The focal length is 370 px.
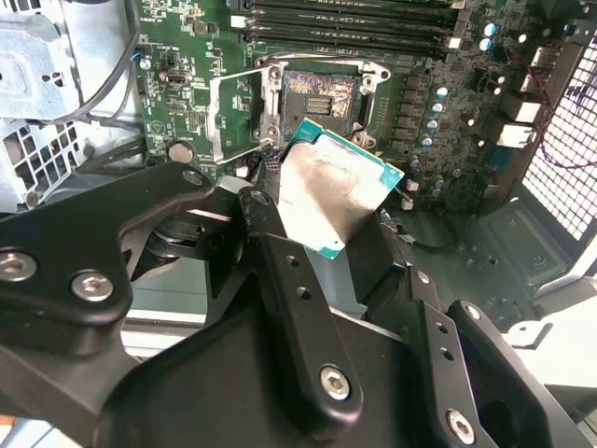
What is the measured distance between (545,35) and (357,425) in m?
0.297

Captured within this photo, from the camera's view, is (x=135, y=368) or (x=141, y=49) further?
(x=141, y=49)

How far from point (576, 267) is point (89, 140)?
1.261ft

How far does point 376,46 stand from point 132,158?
0.232m

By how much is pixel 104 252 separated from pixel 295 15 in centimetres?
24.2

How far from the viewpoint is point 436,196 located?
1.094 feet

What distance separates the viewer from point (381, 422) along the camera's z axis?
6.6 cm

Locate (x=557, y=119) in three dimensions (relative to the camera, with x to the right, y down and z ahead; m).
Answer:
(0.182, -0.071, 0.255)

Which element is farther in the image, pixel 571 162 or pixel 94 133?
pixel 94 133

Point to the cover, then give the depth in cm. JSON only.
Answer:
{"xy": [241, 114], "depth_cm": 30.0}

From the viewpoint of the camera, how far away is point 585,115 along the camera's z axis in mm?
232

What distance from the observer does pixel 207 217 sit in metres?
0.104

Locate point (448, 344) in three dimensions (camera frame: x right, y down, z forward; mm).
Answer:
(36, 29, 87)

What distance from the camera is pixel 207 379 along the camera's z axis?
6.0 centimetres

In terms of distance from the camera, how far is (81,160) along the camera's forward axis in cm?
32.9

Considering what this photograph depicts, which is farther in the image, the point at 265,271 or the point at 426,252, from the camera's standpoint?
the point at 426,252

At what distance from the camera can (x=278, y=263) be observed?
8.2 centimetres

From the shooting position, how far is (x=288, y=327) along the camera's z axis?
2.70 inches
